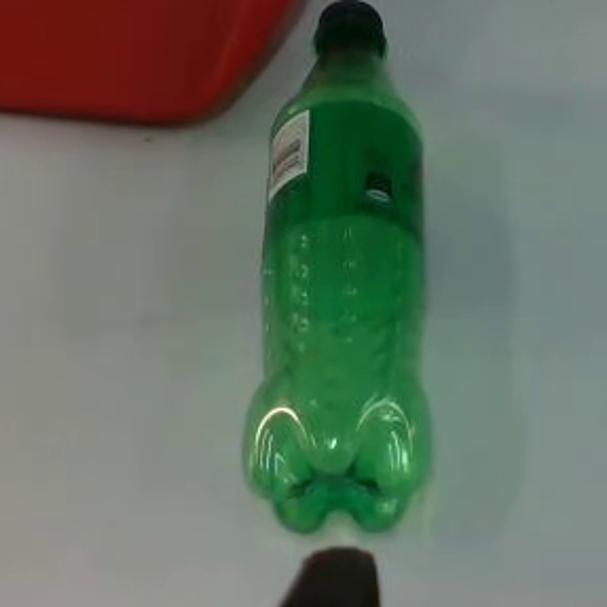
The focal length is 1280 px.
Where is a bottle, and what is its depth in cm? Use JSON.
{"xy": [337, 426], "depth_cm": 40.7}
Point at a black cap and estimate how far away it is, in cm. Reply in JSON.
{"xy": [350, 24], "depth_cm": 54.6}
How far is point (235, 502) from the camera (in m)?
0.448
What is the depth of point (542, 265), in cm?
51.5
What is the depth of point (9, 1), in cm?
62.1
